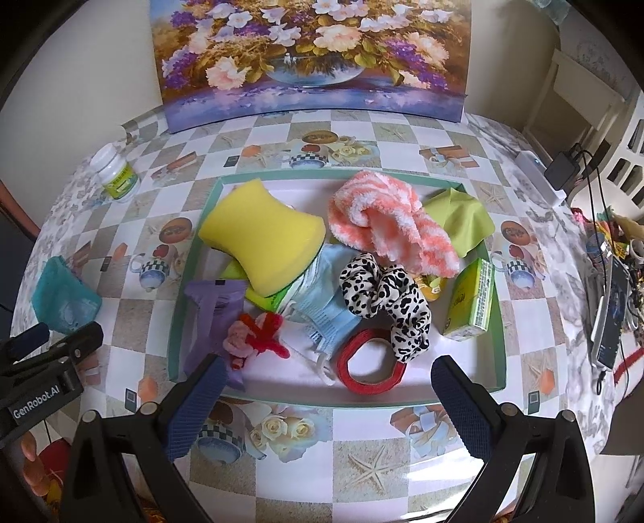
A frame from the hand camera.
Camera-to-pixel (x=514, y=162) range? Tell me briefly.
Looks like 32.0 cm.
Measure the straight-line distance from pixel (x=147, y=280) to pixel (x=188, y=418). Tell me briefly.
About 24.6 cm, straight-line.
What is the Euclidean distance between pixel (x=333, y=342) and pixel (x=514, y=162)? Answer in a sentence.
The distance is about 45.8 cm.
Give the depth of pixel (x=147, y=280) relative to the camera. Answer in a sentence.
That's 24.2 cm.
Checking: how far is pixel (x=225, y=470) from my camera right now? Tell me briefly.
Maybe 16.3 cm.
Pixel (x=188, y=418) — depth? Tell me briefly.
Depth: 6.8 cm.
